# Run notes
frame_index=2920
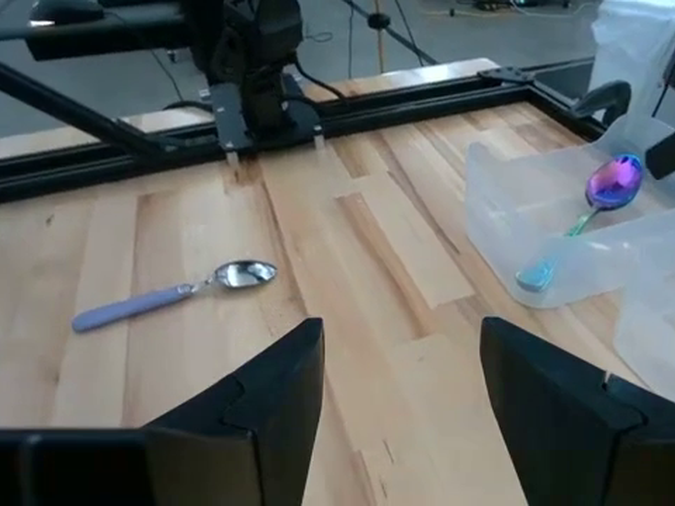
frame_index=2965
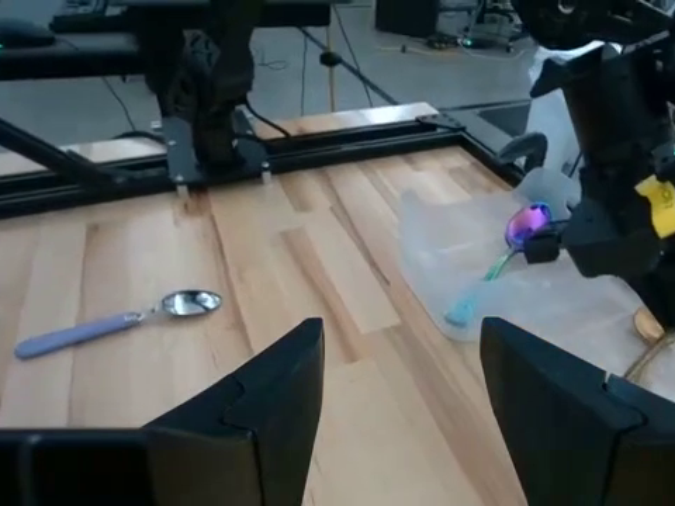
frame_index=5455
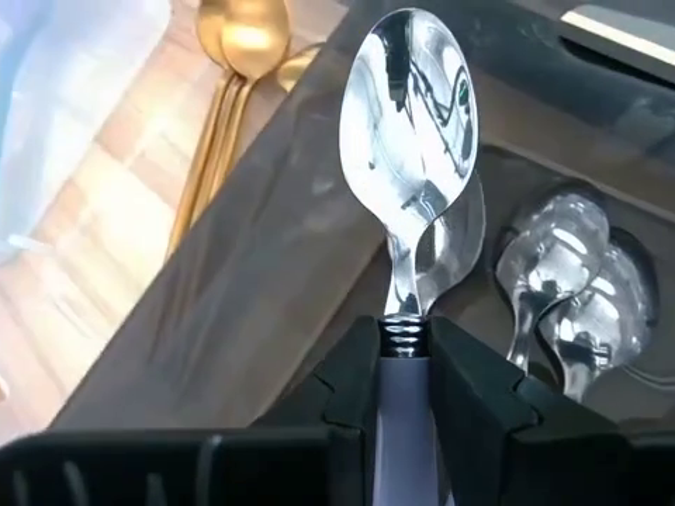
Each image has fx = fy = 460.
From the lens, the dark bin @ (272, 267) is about 197 mm away.
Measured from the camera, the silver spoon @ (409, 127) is 102 mm away.
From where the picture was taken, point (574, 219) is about 154 mm away.
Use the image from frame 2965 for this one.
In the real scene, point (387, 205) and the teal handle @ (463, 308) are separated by 192 mm, point to point.
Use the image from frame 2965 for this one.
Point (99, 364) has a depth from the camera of 378 mm.
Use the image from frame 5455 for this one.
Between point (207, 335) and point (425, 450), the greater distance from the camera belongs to point (207, 335).
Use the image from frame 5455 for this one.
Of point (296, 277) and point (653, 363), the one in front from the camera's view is point (653, 363).
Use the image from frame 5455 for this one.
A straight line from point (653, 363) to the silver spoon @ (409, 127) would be 110 mm long.
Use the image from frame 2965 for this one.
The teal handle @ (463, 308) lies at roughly 423 mm from the camera.
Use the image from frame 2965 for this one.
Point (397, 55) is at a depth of 3939 mm.
